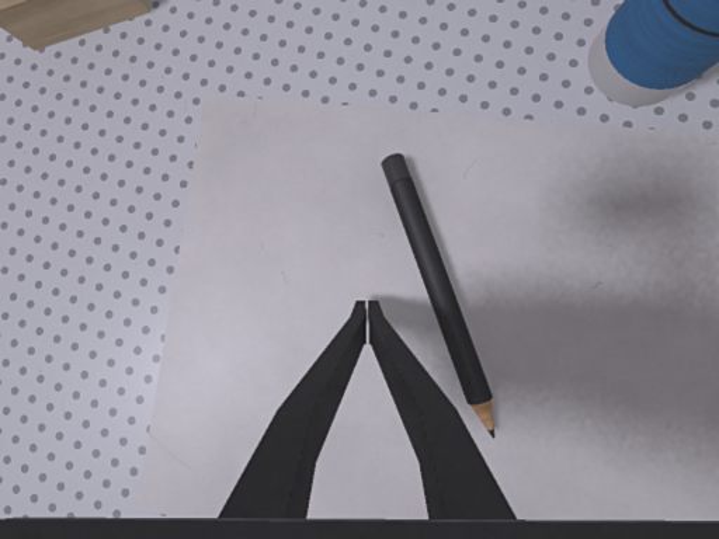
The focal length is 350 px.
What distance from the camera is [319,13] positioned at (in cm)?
20.0

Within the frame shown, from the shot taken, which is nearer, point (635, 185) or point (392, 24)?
point (635, 185)

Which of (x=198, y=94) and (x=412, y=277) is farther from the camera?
(x=198, y=94)

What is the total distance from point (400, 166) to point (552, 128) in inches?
3.24

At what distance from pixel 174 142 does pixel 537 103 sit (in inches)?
7.93

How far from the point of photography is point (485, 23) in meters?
0.191

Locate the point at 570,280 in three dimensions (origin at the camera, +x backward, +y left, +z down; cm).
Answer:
(-17.5, -10.5, 0.5)

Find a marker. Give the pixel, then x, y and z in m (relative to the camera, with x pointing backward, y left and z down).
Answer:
(440, 289), at (-0.167, -0.039, 0.010)

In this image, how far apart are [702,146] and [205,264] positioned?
0.262m

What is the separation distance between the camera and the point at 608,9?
18.6 cm

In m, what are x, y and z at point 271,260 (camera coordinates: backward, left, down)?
(-0.189, 0.047, -0.005)

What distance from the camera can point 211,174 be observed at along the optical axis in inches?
7.71

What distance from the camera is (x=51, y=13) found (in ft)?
0.642

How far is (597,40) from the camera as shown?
0.584 feet

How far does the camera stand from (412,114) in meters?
0.188

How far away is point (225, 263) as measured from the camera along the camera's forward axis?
0.627ft

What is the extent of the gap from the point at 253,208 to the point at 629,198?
7.63 inches
